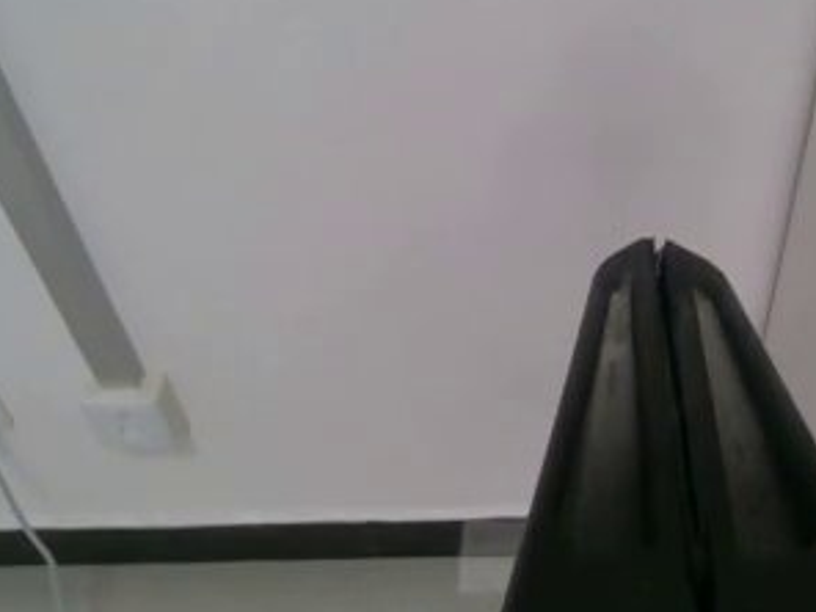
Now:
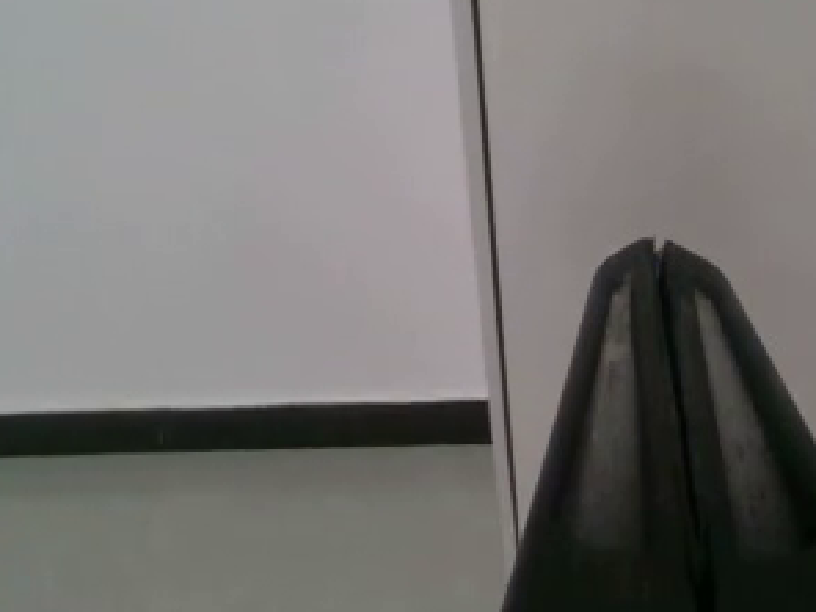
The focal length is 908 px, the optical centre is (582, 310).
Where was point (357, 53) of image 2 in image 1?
[665, 216]
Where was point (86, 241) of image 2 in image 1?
[349, 376]
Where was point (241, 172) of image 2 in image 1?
[520, 318]
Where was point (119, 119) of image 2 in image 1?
[412, 272]
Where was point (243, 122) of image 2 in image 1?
[535, 275]
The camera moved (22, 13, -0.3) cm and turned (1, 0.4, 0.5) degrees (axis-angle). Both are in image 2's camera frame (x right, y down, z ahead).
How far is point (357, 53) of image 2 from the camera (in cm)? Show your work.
Match in image 1: (665, 216)
Lens distortion: small
Without the rotation = (665, 216) rotated by (-1, -0.4, -0.5) degrees = (658, 231)
Parallax in x = 658 − 357 = 301 px
Pixels from centre = 658 − 582 = 76 px
Depth = (focal length × move right − pixels from centre × move ahead) / parallax = (908 × 22 − 76 × (-0.3)) / 301 = (19976 − (-22.8)) / 301 = 19998.8 / 301 = 66.4 cm
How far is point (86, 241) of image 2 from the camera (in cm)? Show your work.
Match in image 1: (349, 376)
Lens distortion: small
Without the rotation = (349, 376) rotated by (-1, -0.4, -0.5) degrees = (343, 394)
Parallax in x = 343 − 86 = 257 px
Pixels from centre = 343 − 582 = -239 px
Depth = (focal length × move right − pixels from centre × move ahead) / parallax = (908 × 22 − (-239) × (-0.3)) / 257 = (19976 − 71.7) / 257 = 19904.3 / 257 = 77.4 cm
